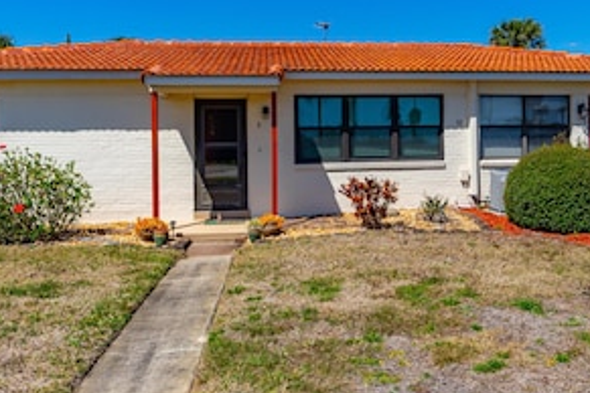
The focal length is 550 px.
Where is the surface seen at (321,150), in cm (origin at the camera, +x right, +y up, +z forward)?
(59, 98, 1127)

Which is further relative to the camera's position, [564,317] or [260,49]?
[260,49]

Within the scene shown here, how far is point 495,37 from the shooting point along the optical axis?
1119 inches

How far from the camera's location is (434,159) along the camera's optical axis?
37.5 ft

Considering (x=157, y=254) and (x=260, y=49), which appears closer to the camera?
(x=157, y=254)

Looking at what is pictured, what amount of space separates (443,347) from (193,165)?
7.62 metres

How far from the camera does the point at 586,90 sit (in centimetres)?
1117

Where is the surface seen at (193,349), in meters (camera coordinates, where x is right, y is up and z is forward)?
(-0.83, -1.27, 4.98)

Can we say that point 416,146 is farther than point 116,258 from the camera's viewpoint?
Yes

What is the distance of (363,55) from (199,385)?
31.9 feet

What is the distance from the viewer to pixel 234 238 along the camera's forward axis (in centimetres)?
979

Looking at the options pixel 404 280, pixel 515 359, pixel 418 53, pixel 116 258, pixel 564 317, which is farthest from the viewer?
pixel 418 53

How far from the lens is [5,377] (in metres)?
4.48

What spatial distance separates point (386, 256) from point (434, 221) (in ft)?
8.94

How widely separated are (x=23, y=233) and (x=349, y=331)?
6.90 m

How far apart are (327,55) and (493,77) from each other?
3862 mm

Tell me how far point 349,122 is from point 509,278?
556 centimetres

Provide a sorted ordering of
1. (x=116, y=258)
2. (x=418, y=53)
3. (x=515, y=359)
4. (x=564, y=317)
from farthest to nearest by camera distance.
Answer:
(x=418, y=53), (x=116, y=258), (x=564, y=317), (x=515, y=359)

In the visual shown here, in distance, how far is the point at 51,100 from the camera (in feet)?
35.9

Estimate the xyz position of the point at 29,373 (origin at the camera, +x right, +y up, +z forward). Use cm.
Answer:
(-196, -129, 453)

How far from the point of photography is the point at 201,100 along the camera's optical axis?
11.1 meters

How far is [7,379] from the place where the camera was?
444 centimetres

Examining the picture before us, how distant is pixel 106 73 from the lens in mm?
10504
